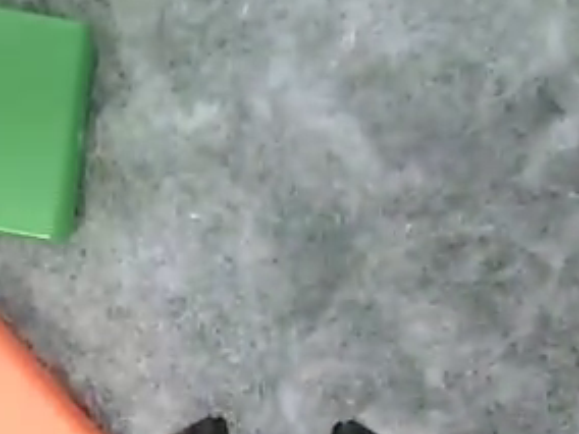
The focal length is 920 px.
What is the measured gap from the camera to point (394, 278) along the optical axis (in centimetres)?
15.6

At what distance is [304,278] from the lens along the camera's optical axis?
0.156 m

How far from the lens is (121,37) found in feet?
0.511

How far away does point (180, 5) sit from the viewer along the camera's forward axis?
6.11 inches

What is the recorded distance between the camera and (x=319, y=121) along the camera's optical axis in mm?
155

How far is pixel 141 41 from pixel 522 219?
70 millimetres

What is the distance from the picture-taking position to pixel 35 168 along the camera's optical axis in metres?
0.150

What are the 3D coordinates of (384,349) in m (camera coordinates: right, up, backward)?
(0.016, -0.023, -0.157)

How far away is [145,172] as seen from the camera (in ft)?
0.514

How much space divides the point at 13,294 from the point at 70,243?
0.013 m

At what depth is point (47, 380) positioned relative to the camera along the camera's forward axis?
15.4 cm

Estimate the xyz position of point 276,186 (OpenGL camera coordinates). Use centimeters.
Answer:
(-0.2, 0.5, -15.6)

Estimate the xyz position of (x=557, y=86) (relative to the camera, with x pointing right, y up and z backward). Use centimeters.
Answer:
(4.3, 2.1, -15.4)

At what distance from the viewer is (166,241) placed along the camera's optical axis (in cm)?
15.7

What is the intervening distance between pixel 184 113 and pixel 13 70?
0.092 ft

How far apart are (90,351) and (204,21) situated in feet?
0.194

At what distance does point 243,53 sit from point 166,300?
0.142 feet

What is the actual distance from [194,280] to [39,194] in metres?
0.029
